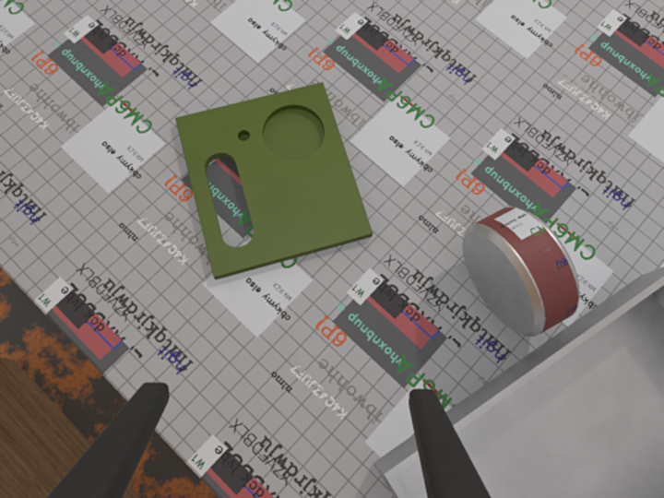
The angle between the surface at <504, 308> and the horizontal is 90 degrees.
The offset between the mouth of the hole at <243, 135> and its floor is 0.8 centimeters.
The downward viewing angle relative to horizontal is 74 degrees.
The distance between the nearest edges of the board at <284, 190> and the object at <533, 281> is 6.7 centimeters.
